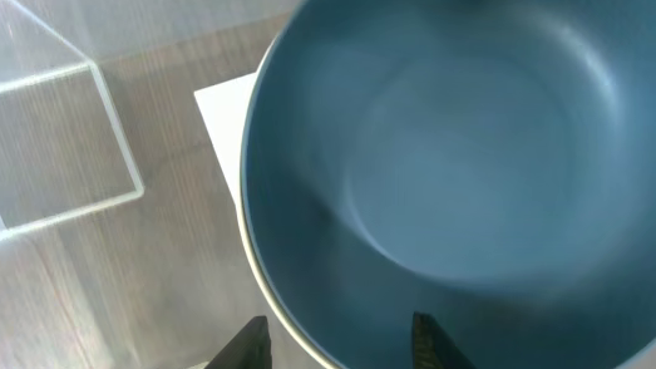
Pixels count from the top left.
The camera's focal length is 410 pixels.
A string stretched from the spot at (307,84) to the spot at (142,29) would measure 96 mm.
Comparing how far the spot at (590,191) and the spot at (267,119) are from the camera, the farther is the spot at (590,191).
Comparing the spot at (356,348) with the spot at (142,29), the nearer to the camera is the spot at (356,348).
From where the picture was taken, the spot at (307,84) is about 185 mm away.
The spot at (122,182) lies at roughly 214 mm from the camera.
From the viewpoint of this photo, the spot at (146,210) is 217 mm away.
